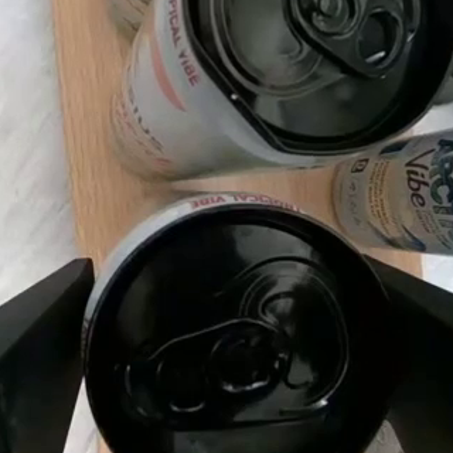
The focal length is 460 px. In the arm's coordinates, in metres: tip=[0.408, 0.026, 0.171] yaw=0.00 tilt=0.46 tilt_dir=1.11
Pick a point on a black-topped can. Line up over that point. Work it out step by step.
Black-topped can: pixel (241, 334)
Spot straight below the gripper: (219, 284)
Error right in the image ~ -0.004 m
Error up in the image ~ -0.006 m
Image right, in the arm's axes = (cos(yaw), sin(yaw)) = (cos(0.00), sin(0.00)) = (1.000, 0.000)
Image up, in the arm's axes = (-sin(yaw), cos(yaw)) = (0.000, 1.000)
Move = error right * image right + error up * image up = -0.004 * (1.000, 0.000) + (-0.006) * (0.000, 1.000) = (-0.004, -0.006) m
New position = tip + move = (0.408, 0.026) + (-0.004, -0.006) = (0.404, 0.020) m
Distance to move = sqrt((-0.004)**2 + (-0.006)**2) = 0.007 m
Lined up to begin with (within 0.02 m)? 0.007 < 0.02, so yes
